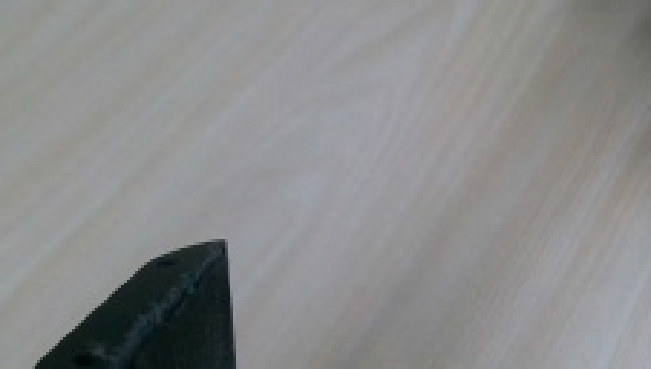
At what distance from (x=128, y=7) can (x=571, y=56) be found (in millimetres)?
193

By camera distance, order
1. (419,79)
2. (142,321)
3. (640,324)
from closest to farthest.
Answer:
(142,321), (640,324), (419,79)

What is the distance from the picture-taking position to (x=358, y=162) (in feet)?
0.815

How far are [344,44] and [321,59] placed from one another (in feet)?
0.042

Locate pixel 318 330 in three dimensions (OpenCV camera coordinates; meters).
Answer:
(-0.002, 0.051, 0.217)

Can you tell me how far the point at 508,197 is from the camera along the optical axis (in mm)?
240

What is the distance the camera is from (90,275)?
228 millimetres

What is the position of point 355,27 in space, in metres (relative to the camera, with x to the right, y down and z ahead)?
(0.014, -0.068, 0.281)

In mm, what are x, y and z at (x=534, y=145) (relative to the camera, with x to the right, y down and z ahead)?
(86, -16, 251)

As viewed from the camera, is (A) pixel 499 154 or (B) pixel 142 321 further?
(A) pixel 499 154

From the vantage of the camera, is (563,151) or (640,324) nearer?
(640,324)

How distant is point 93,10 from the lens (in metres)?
0.285

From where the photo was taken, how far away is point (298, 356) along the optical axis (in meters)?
0.213

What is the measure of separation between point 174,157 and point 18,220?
58 millimetres

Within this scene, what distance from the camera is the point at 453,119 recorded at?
257 millimetres

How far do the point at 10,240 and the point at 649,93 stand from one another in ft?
0.855

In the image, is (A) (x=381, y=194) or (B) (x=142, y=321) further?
(A) (x=381, y=194)

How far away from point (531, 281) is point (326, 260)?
0.250 feet

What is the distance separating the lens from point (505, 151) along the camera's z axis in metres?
0.250

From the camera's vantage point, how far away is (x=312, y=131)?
0.838ft

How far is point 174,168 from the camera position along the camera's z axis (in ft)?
0.813

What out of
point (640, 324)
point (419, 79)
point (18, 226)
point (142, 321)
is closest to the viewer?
point (142, 321)

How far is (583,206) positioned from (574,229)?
11mm
